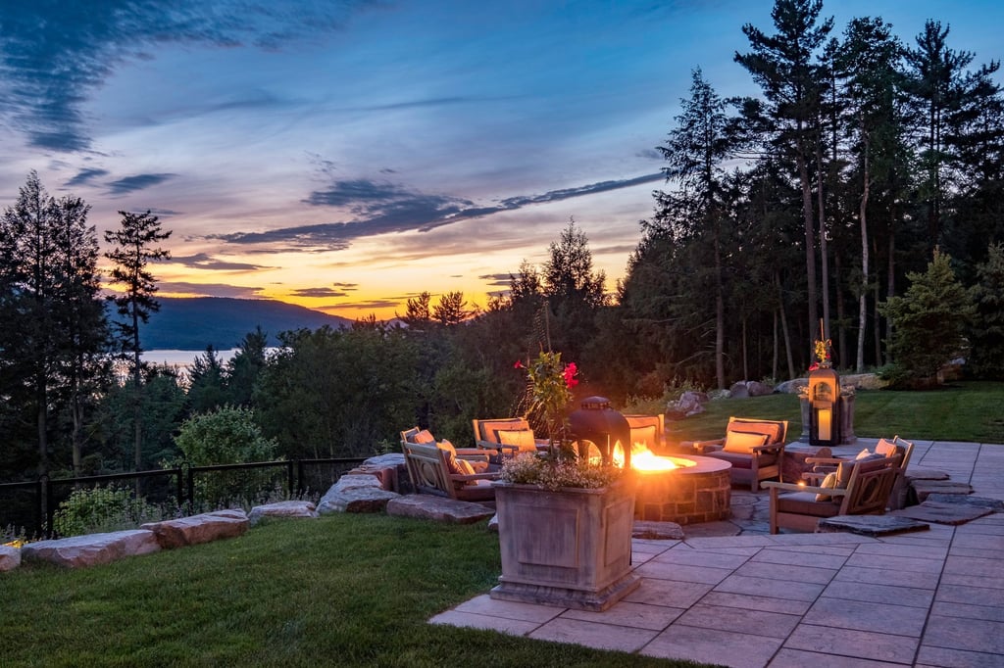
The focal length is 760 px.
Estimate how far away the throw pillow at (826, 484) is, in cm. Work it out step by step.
Opposite edges: (833, 472), (821, 501)
Real span ≈ 29.6 cm
Apparent span = √((833 − 821)² + (501 − 472)²) = 31 px
Depth = focal length × real span ÷ apparent span = 760 × 29.6 ÷ 31 = 725.7 cm
